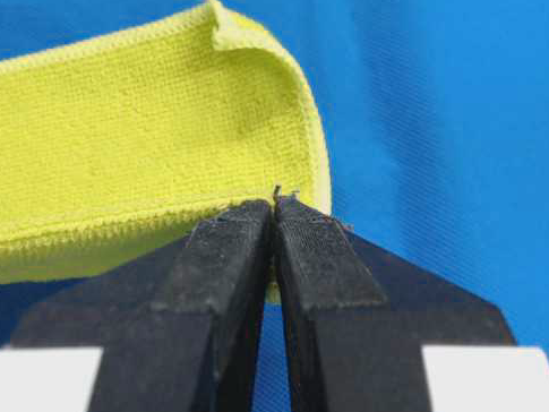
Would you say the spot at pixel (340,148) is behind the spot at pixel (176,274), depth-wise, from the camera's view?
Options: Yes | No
Yes
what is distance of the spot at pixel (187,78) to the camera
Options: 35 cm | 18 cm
18 cm
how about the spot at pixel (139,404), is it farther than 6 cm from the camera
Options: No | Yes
Yes
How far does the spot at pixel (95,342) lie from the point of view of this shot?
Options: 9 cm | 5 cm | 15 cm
9 cm
